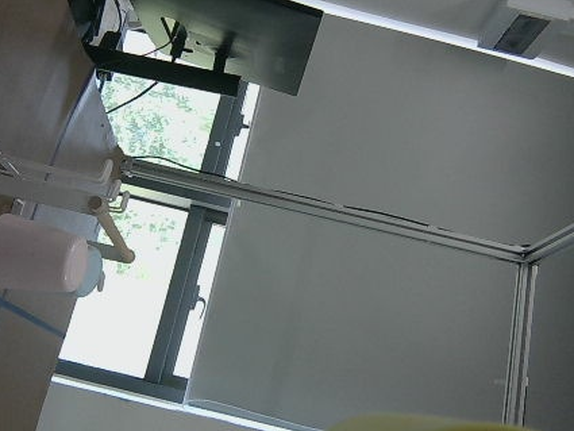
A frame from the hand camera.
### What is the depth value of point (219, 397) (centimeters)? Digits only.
238.4

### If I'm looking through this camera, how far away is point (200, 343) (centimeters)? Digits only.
242.7

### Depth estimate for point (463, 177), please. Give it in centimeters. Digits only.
271.4

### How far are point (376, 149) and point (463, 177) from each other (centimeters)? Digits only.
39.0

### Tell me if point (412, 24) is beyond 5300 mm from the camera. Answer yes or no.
No.

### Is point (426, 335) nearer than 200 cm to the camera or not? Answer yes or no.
No.

